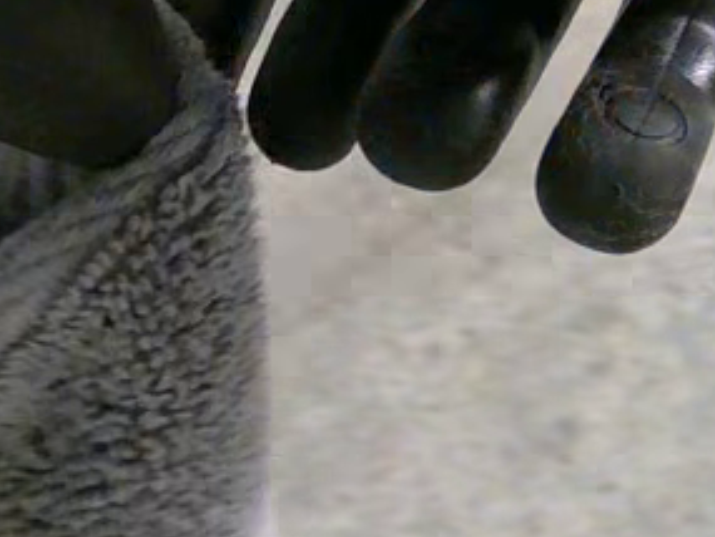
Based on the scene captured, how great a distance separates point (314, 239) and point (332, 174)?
0.170 ft

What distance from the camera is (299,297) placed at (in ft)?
2.424

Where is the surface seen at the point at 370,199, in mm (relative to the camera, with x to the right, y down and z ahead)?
(9, -52, 742)

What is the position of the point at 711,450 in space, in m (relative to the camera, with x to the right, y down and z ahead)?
(0.233, 0.120, 0.668)

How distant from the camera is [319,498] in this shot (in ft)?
2.331

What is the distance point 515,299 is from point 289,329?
166 mm

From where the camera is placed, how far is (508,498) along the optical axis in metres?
0.686

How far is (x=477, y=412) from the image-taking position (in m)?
0.700

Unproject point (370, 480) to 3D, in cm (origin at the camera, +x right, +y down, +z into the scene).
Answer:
(0.8, 15.0, 70.6)

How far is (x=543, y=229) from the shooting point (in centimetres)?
71.5

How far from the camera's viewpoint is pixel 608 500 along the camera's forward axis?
674 mm

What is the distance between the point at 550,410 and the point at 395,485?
12.0 centimetres

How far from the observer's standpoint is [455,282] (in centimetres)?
71.9

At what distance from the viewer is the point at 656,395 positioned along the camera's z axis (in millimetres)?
680

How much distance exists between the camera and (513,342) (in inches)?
27.72
